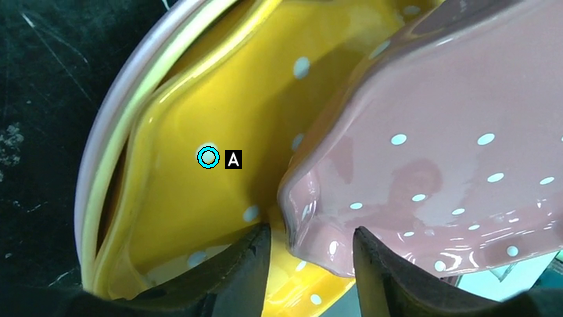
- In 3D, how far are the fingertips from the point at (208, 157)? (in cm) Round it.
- 6 centimeters
